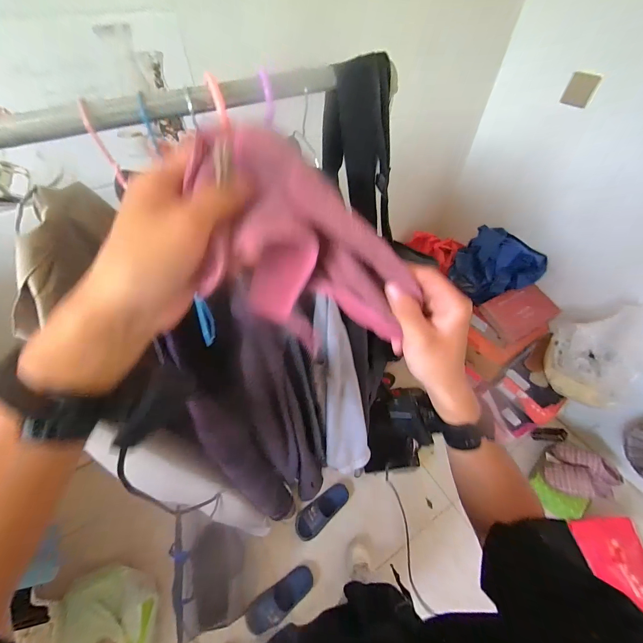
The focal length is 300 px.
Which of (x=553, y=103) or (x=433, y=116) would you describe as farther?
(x=433, y=116)

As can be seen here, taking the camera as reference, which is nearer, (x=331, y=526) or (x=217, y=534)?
(x=217, y=534)

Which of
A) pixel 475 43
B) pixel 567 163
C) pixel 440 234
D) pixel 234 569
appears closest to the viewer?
pixel 234 569

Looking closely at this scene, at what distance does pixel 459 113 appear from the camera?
1411 mm

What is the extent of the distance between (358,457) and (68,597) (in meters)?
1.25

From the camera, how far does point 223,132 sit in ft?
0.58

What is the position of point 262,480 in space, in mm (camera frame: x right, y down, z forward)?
(-106, 286, 532)

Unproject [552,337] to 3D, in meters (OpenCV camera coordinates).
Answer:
(0.932, 0.065, 1.193)

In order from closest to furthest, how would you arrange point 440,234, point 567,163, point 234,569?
point 234,569 → point 567,163 → point 440,234

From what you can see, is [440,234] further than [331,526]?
Yes

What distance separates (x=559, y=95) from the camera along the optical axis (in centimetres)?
110.8

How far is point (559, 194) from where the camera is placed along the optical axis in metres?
1.42

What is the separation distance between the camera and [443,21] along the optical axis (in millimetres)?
1234

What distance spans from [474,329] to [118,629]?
1782mm

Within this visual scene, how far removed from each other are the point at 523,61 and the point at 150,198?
161.1cm

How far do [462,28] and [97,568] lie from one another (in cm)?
262.1

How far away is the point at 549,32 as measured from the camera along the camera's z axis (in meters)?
1.05

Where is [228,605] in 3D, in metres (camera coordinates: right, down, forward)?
(-0.318, 0.968, 1.006)

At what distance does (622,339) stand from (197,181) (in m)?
1.38

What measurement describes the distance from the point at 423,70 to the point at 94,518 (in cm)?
242.0

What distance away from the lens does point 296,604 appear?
106.2 cm

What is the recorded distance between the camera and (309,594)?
1.11 metres

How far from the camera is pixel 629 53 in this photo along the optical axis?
95.3 cm
